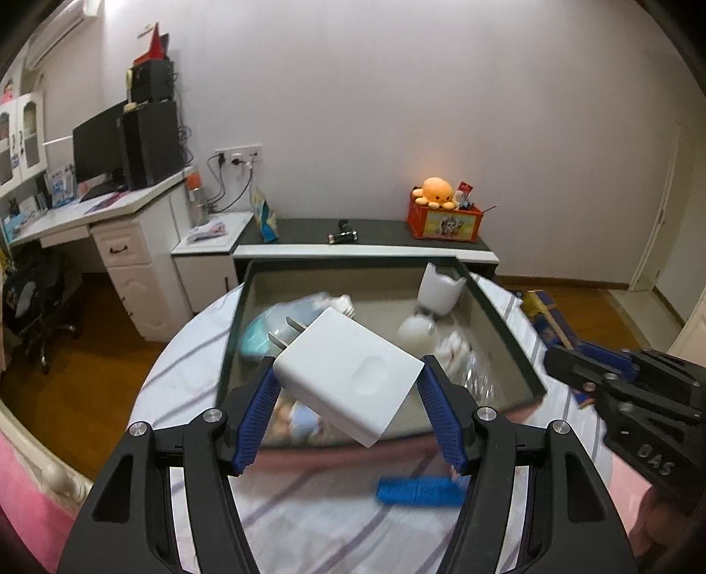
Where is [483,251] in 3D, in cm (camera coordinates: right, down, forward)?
(64.2, -18.2, 115.8)

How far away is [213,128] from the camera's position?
103.6 centimetres

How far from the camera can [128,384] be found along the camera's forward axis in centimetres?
91.5

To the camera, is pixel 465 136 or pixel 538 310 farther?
pixel 465 136

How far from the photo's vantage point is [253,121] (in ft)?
3.426

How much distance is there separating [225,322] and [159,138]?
1.085 meters

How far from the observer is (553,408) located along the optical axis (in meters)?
0.221

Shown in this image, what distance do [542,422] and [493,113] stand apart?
56.18 inches

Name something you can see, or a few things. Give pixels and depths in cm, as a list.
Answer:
- open grey tray (508, 327): 24.9 cm
- white charger (349, 375): 9.8 cm

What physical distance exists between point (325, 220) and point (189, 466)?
1.331m

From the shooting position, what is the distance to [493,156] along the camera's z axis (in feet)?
3.825

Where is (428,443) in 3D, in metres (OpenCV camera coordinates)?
(0.061, 0.115, 0.175)

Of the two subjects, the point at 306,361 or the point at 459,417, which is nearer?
the point at 459,417

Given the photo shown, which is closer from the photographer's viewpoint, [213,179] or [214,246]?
[214,246]

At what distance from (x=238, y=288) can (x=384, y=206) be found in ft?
3.637

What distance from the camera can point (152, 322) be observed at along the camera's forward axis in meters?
1.059

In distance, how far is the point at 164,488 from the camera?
0.051 metres

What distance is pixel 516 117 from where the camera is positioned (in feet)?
3.331
